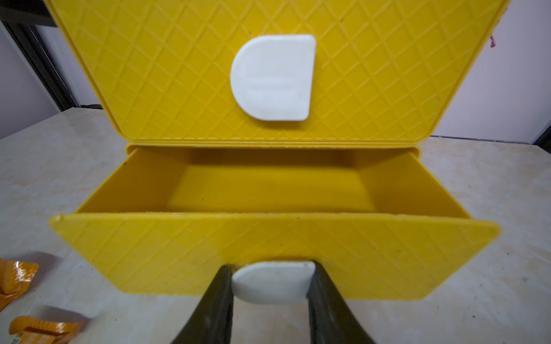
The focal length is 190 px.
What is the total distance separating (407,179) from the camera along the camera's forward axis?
0.414ft

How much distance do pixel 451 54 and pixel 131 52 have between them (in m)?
0.15

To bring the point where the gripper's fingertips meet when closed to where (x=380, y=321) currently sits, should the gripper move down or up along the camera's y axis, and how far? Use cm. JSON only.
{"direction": "down", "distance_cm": 8.4}

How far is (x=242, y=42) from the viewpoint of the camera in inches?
3.39

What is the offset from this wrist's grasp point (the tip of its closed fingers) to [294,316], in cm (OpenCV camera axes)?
(2.3, 8.1, 8.6)

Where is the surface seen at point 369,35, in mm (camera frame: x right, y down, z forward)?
(43, -52, 83)

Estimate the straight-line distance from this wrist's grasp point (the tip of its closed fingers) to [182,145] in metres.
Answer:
0.09

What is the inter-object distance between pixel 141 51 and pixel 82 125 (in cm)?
53.5

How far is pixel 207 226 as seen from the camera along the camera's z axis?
0.08 metres

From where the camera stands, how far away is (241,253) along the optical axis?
0.284 feet

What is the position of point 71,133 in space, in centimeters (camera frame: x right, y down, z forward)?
(-44.6, -6.6, 43.4)

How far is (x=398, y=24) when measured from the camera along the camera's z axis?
0.263ft

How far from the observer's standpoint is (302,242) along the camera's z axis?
0.269 ft

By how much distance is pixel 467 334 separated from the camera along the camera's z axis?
0.17m

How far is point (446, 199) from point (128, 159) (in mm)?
185

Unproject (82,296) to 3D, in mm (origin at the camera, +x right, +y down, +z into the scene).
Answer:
(-187, 123, 194)

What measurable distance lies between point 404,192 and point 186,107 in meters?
0.14

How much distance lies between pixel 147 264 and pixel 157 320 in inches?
5.19

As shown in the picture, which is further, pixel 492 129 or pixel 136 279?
pixel 492 129

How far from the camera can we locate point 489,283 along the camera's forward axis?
20.1cm

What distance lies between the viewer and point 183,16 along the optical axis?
82 mm

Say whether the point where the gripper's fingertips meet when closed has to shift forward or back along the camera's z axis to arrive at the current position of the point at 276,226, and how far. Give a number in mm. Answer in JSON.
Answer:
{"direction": "back", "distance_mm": 18}

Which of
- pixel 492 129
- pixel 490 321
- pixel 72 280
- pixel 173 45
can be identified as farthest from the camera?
pixel 492 129

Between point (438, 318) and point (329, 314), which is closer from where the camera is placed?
point (329, 314)

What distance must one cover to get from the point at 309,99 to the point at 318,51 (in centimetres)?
1.9

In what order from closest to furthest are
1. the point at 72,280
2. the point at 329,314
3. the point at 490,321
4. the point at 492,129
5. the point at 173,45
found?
the point at 329,314 → the point at 173,45 → the point at 490,321 → the point at 72,280 → the point at 492,129

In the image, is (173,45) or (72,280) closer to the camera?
(173,45)
